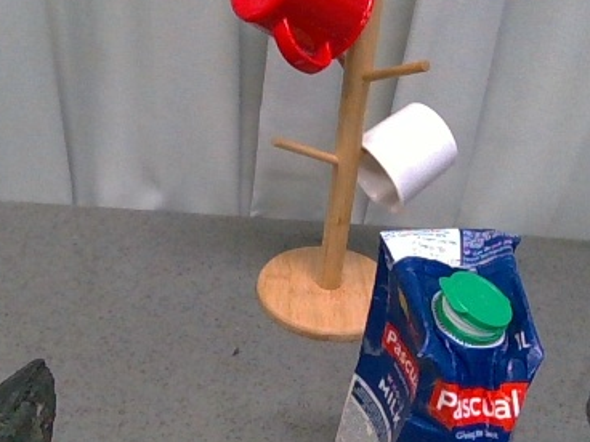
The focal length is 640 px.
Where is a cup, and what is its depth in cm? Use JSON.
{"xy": [409, 146], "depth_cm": 50.7}
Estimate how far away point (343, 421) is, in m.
0.38
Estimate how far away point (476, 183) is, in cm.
68.8
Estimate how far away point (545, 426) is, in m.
0.48
